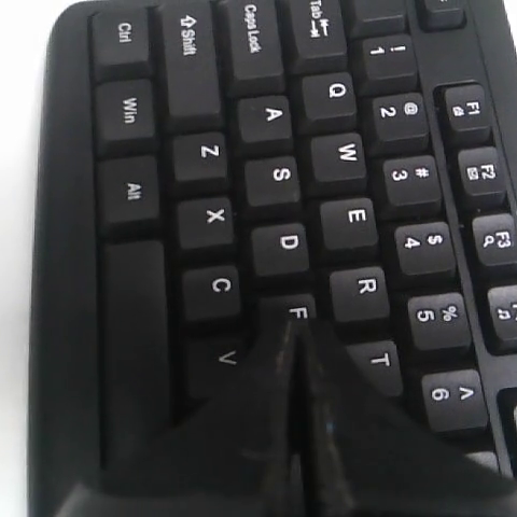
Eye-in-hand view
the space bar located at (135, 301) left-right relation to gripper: left
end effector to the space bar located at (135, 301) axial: 0.02 m
